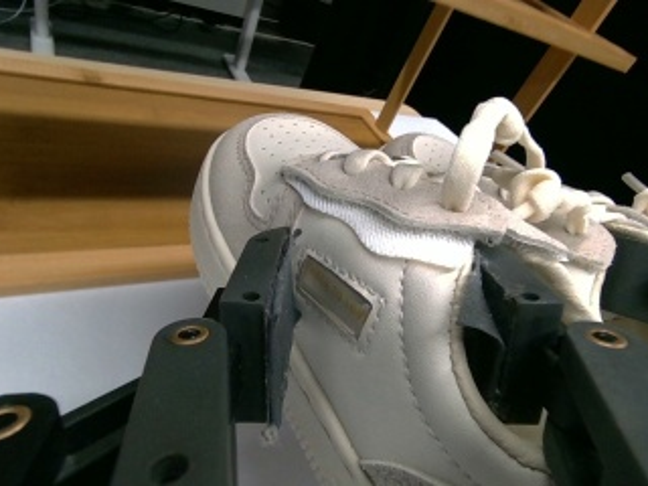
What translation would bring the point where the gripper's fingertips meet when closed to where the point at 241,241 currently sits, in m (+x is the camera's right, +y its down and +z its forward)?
(-0.034, -0.007, 0.004)

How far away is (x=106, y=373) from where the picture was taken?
8.19 inches

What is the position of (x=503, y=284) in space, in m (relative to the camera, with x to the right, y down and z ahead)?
(0.031, 0.007, 0.076)

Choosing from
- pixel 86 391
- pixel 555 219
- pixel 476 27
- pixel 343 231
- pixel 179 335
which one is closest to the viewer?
pixel 179 335

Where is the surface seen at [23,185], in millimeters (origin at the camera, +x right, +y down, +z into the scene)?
(-178, -34, 260)

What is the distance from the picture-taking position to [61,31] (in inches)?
65.02

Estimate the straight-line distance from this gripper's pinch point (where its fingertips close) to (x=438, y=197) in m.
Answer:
0.03

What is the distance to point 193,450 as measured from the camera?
0.05 metres

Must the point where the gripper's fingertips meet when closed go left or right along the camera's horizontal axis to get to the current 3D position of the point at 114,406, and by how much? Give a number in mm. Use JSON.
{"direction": "left", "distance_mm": 44}

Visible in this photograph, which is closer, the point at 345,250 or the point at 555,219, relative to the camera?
the point at 345,250

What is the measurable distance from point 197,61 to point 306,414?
205.9cm

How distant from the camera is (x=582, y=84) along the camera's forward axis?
1038 mm

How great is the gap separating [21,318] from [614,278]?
247 millimetres

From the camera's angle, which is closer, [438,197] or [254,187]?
[438,197]

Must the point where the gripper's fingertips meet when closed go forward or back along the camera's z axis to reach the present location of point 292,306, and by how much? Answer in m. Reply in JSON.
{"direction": "back", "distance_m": 0.019}

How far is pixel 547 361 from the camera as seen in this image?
0.07 meters

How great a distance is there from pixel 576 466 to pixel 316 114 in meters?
0.45

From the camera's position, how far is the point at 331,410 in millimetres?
88

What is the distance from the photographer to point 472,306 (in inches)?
3.13

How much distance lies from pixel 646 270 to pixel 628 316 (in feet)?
0.05

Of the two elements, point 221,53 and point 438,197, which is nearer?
point 438,197

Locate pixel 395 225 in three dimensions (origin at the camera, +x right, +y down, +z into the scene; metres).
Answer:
(0.014, -0.003, 0.085)

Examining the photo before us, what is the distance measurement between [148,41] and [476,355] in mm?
2134

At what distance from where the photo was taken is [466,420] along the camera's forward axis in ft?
0.24

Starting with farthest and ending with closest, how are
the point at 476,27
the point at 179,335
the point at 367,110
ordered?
the point at 476,27, the point at 367,110, the point at 179,335

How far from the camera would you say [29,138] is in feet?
0.95

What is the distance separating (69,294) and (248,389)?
0.642ft
